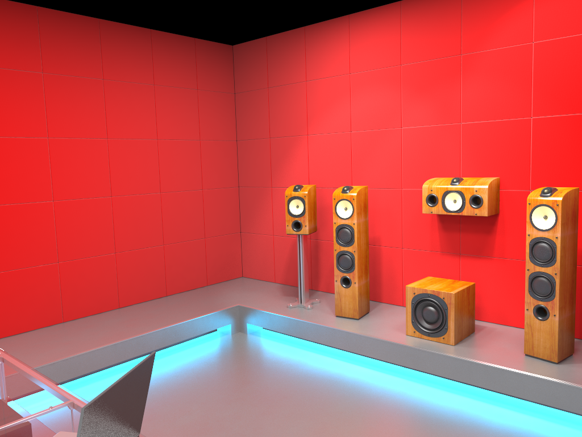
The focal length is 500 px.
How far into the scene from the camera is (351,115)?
4.44 meters

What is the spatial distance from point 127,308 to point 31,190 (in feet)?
4.26

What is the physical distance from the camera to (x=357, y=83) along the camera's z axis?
4.36 m

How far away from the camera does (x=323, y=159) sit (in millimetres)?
4692

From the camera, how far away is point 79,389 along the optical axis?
3.45 metres

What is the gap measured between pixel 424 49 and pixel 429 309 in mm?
1999

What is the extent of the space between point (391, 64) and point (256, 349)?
257 cm

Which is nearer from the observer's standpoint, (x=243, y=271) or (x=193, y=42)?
(x=193, y=42)

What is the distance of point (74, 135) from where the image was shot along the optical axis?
4130mm

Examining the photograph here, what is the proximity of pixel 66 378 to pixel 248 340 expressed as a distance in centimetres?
148

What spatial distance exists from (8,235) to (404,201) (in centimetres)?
310

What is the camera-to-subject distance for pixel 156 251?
4.77m

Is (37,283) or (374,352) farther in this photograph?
(37,283)

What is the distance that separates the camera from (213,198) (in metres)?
5.25

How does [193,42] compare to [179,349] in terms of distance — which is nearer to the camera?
[179,349]

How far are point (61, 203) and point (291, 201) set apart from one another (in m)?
1.87

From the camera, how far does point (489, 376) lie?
303 cm

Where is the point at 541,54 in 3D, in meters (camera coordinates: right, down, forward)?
(1.68, -1.10, 3.38)

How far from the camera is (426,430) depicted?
2.79 meters

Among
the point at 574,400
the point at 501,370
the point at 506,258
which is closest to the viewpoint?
the point at 574,400

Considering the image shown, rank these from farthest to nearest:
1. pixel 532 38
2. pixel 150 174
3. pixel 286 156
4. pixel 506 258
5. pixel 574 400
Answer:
1. pixel 286 156
2. pixel 150 174
3. pixel 506 258
4. pixel 532 38
5. pixel 574 400

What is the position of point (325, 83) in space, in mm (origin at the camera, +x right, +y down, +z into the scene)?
(313, -1229, 4590)

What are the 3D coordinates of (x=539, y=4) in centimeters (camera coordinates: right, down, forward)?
(166, -142, 336)
